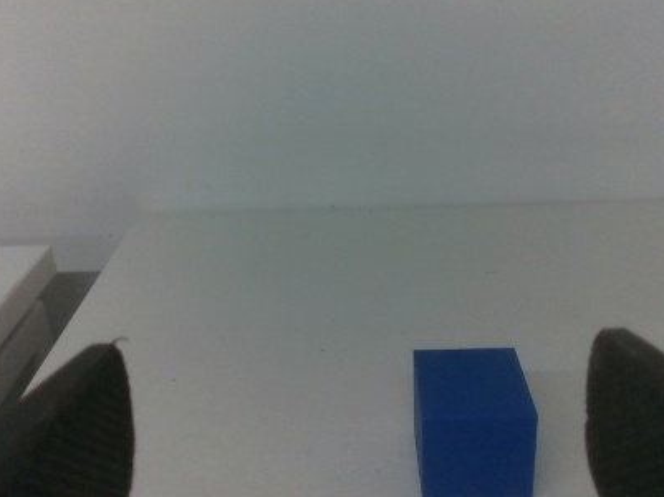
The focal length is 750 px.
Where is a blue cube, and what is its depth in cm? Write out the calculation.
Position in the image: (476, 413)
Opposite edges: (416, 422), (537, 422)
Apparent size = 537 - 416 = 121 px
Physical size: about 5.0 cm
Depth = focal length * physical size / apparent size = 750 * 5.0 / 121 = 31.0 cm
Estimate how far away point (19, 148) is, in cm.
63.9
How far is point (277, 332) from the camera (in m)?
0.482
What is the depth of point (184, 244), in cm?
60.4
